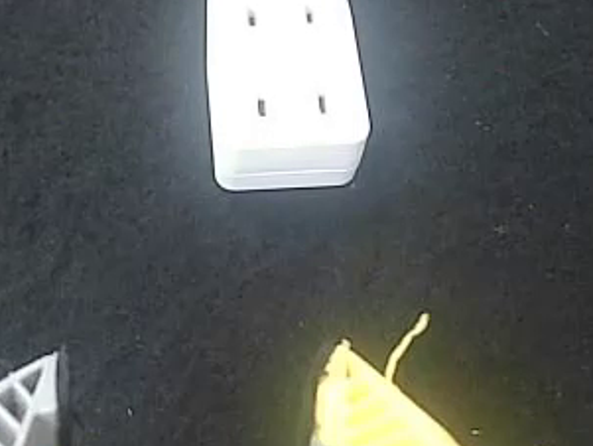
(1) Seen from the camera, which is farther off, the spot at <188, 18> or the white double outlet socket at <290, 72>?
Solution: I'd go with the spot at <188, 18>.
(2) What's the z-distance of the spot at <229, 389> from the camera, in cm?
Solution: It's about 17.2 cm away.
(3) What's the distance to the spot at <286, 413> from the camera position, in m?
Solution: Estimated at 0.171 m.
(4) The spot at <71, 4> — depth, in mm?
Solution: 206 mm from the camera.
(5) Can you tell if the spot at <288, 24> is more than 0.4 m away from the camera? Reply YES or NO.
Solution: NO.
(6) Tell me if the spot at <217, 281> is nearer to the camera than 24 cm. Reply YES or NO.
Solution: YES.
